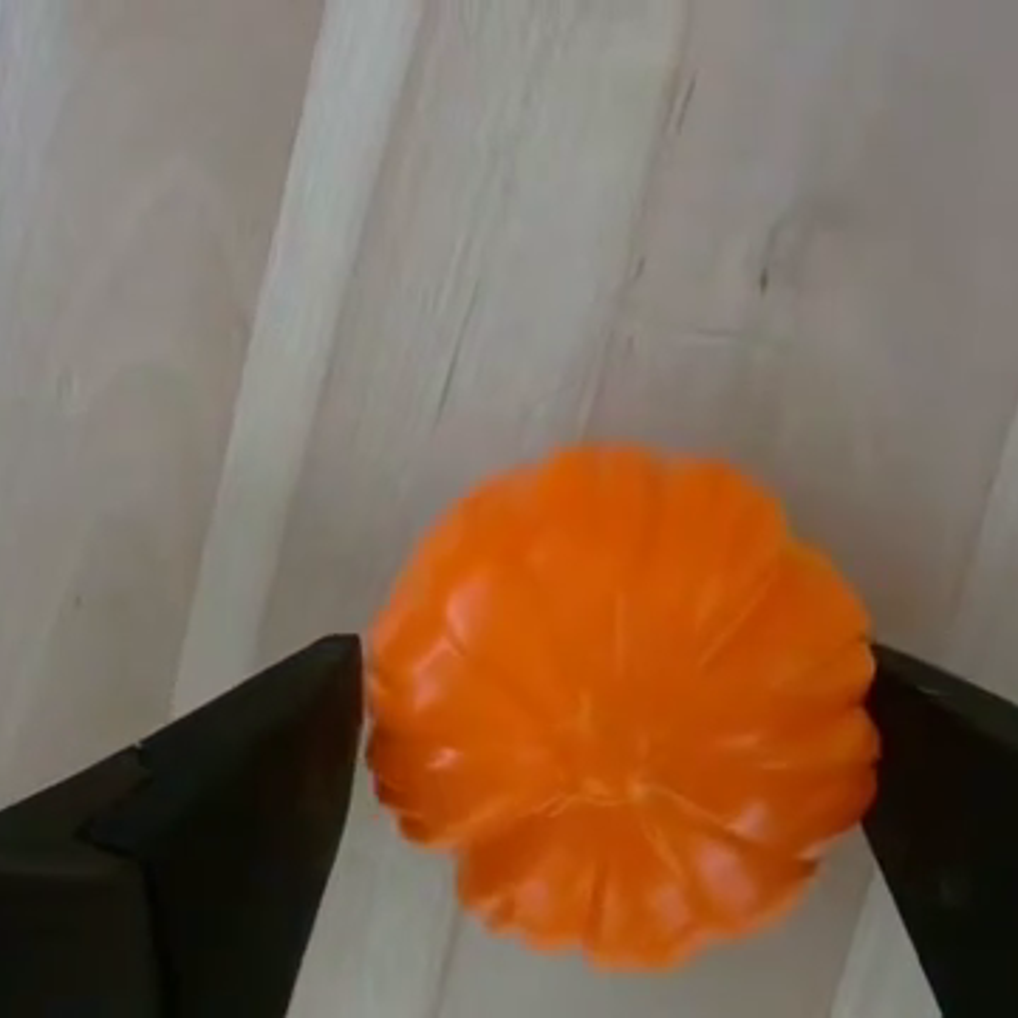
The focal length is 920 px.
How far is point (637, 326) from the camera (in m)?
0.11
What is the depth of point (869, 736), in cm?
9.0
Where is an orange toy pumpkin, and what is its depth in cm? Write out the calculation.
Location: (623, 739)
Opposite edges: (451, 515), (794, 895)
Size in the image = √((794 − 451)² + (895 − 515)²) = 512 px
True size ≈ 5.0 cm
Distance from the camera = focal length × true size / size in the image = 920 × 5.0 / 512 = 9.0 cm
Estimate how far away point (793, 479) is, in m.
0.10
